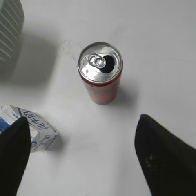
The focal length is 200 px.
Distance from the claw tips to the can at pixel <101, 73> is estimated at 12.5 centimeters.
